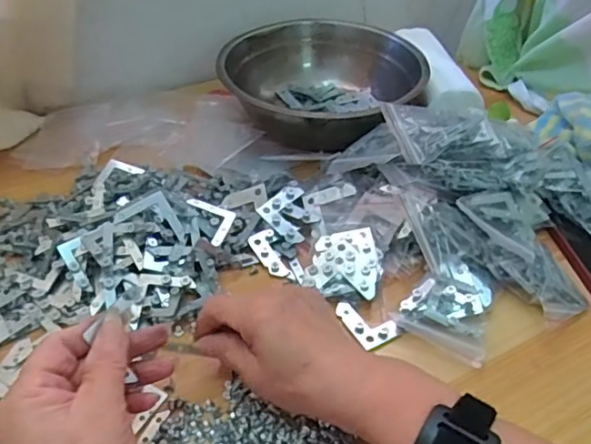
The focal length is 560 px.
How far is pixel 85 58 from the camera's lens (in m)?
0.587

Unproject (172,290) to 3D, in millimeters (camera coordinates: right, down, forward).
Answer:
(-91, 51, 412)

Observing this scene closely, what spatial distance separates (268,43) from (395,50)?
0.474ft

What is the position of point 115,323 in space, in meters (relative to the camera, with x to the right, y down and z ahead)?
(-0.098, 0.055, 0.302)

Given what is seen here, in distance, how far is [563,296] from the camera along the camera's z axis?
16.27 inches

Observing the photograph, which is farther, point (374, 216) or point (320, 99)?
point (320, 99)

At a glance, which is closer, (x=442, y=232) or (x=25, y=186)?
(x=442, y=232)

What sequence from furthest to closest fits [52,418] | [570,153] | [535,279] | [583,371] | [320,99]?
[320,99]
[570,153]
[535,279]
[583,371]
[52,418]

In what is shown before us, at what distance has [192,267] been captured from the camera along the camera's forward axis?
0.432 m

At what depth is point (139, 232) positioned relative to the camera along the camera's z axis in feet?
1.410

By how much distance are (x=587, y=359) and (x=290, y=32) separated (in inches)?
17.65

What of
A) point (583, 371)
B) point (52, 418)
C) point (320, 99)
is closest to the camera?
point (52, 418)

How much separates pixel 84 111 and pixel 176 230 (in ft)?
0.843

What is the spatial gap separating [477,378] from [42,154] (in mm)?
455

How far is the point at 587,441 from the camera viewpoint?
1.136 ft

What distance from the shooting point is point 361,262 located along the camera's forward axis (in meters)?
0.432

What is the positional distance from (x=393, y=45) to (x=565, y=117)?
0.200m

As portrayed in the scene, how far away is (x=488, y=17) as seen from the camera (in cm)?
63.5

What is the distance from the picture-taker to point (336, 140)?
552 mm

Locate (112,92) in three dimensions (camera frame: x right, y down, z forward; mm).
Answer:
(-204, -144, 622)

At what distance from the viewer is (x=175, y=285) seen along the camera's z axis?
41.4cm

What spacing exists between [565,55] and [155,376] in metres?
0.519

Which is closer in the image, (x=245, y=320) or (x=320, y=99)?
(x=245, y=320)
